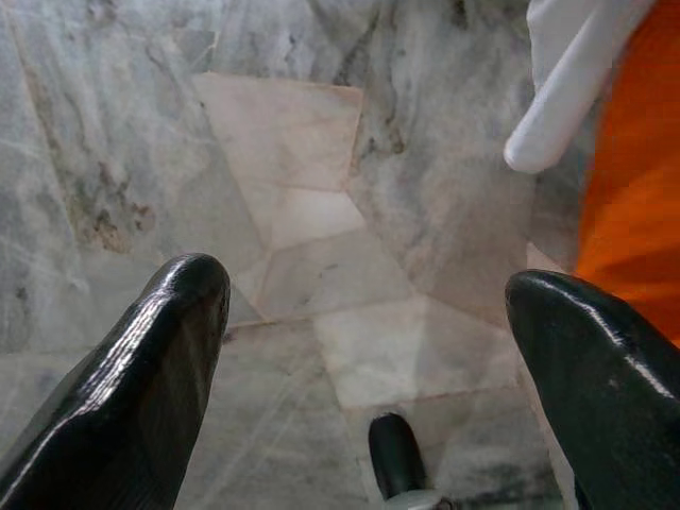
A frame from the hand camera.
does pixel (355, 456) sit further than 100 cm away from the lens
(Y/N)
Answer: N.
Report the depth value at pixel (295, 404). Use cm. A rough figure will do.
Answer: Approx. 67 cm.
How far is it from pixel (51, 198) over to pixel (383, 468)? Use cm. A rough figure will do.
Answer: Approx. 76 cm.
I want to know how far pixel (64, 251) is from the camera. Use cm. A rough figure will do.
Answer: Approx. 77 cm.
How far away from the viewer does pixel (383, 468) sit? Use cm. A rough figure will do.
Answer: Approx. 61 cm.
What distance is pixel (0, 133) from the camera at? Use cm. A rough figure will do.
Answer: Approx. 85 cm.
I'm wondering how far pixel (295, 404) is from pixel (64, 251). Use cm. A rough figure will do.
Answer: Approx. 50 cm.
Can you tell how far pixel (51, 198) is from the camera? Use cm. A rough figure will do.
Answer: Approx. 80 cm.
